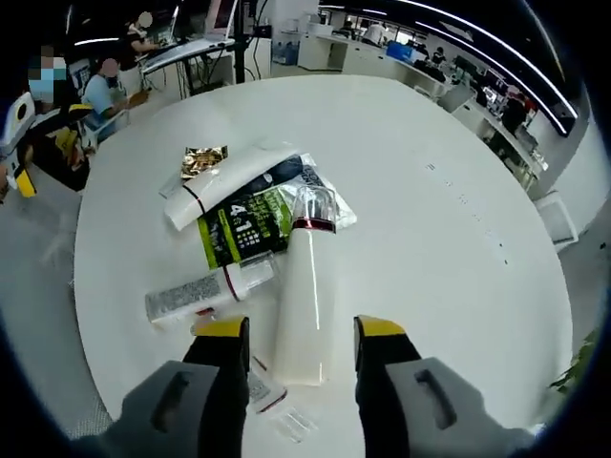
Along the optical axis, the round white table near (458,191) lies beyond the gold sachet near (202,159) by 4.7 centimetres.
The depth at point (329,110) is 36.2 centimetres.
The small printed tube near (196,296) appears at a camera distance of 13.1 centimetres.
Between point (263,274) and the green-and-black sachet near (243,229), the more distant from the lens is the green-and-black sachet near (243,229).
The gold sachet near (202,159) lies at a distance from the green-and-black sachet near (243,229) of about 12.5 centimetres.
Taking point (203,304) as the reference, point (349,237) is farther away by 7.5 centimetres.
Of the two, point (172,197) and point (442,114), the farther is point (442,114).
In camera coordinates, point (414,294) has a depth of 17.8 centimetres.
